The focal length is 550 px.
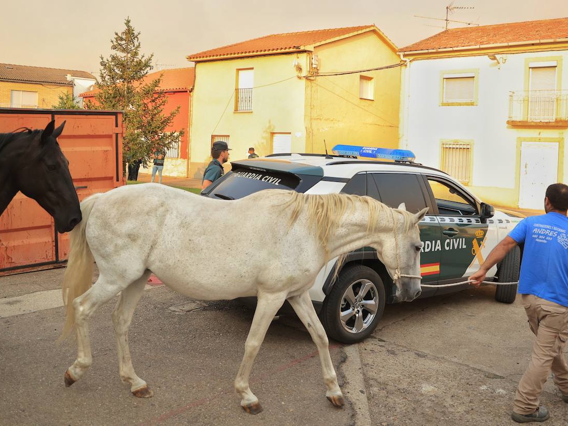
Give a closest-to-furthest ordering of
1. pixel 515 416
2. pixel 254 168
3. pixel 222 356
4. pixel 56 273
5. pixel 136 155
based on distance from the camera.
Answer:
pixel 515 416 < pixel 222 356 < pixel 254 168 < pixel 56 273 < pixel 136 155

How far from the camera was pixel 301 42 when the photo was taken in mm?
24498

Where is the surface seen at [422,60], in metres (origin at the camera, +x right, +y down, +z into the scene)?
(5.87, -6.49, 23.31)

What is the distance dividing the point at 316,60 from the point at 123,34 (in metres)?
8.05

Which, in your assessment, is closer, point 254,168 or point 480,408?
point 480,408

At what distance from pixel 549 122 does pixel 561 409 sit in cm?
1884

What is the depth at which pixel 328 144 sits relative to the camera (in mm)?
24385

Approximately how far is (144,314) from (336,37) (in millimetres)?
20310

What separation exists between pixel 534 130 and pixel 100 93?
16.5 m

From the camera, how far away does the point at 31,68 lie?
51.1 m

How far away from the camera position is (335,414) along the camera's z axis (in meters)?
3.89

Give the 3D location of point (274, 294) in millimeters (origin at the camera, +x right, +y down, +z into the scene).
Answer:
(-63, 569, 3850)

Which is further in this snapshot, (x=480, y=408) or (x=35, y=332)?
(x=35, y=332)

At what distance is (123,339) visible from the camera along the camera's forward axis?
13.5 ft

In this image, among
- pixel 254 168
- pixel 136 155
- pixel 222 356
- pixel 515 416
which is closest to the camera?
pixel 515 416

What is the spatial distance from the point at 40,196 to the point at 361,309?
308cm

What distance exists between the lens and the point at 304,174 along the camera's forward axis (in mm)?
5339

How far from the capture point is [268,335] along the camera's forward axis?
5579 millimetres

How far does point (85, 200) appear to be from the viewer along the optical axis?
159 inches

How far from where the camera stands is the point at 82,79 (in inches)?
2044

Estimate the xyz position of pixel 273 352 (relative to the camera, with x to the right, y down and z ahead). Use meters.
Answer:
(-0.10, 1.29, 5.10)

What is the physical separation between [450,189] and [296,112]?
57.5ft
